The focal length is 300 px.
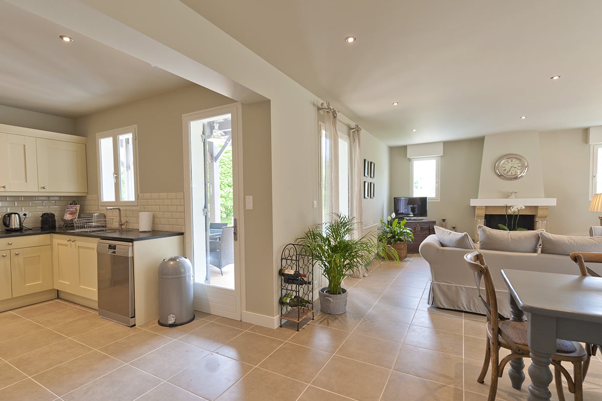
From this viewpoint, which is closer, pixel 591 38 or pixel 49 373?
pixel 49 373

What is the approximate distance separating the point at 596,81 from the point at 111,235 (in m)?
5.72

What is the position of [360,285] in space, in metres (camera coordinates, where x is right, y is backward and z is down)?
(0.86, -4.44, 1.25)

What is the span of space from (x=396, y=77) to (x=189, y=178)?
8.33 ft

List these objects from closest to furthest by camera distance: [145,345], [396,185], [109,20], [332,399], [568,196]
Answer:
[109,20], [332,399], [145,345], [568,196], [396,185]

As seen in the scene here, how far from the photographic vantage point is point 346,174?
5068 millimetres

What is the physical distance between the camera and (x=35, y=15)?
6.58 feet

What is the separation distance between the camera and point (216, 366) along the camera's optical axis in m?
2.26

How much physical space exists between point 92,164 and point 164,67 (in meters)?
3.02

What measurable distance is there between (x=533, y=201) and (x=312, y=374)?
650cm

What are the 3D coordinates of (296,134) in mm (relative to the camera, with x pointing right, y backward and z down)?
(-63, -3369, -730)

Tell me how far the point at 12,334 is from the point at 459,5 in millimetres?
4675

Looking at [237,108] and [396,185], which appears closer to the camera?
[237,108]

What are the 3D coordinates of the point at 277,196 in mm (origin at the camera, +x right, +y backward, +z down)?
(-244, -2999, -36)

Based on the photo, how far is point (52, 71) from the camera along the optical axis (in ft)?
9.33

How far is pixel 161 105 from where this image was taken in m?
3.54

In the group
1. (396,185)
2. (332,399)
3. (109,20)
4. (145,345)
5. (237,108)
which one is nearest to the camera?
(109,20)

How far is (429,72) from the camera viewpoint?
3282mm

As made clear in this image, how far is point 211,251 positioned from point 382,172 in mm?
4869

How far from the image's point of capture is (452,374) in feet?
7.27

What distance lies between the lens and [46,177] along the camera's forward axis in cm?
392

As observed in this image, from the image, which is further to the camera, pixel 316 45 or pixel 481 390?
pixel 316 45

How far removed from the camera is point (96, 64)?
2705 millimetres
